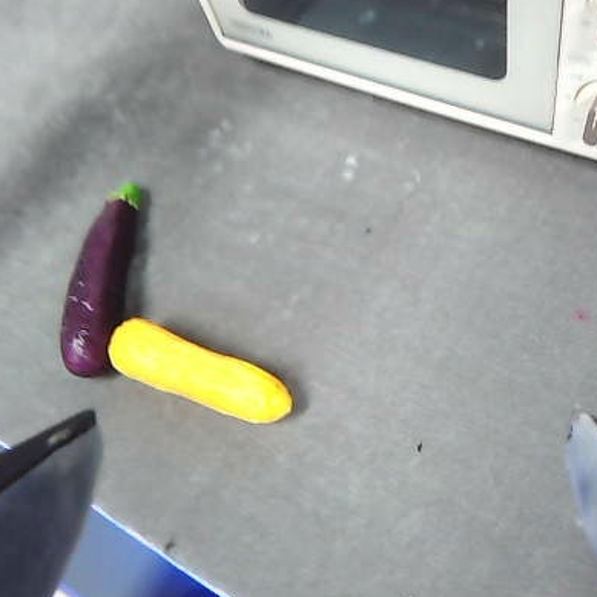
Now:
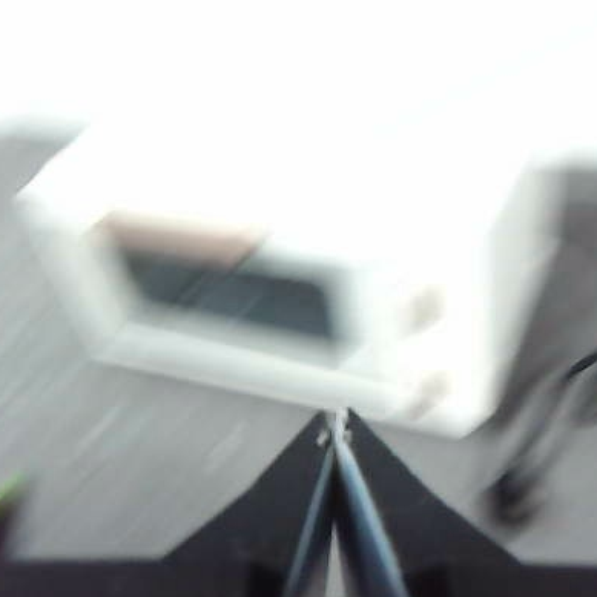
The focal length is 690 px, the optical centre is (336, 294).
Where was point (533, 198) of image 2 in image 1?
out of view
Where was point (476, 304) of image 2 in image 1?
out of view
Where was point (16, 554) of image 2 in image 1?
[151, 240]
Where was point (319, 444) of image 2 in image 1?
on the gripper
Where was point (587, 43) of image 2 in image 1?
out of view
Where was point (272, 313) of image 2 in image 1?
[430, 5]
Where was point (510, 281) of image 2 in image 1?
out of view
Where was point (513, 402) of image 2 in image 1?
out of view
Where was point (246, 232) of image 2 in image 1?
out of view
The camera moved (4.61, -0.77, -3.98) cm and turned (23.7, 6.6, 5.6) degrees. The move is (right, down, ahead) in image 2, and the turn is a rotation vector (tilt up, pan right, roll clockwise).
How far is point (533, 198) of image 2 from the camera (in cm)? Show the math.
In image 1: out of view, so can't triangulate
Depth ~ 49.3 cm
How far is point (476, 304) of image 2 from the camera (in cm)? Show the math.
In image 1: out of view, so can't triangulate
Depth ~ 43.1 cm
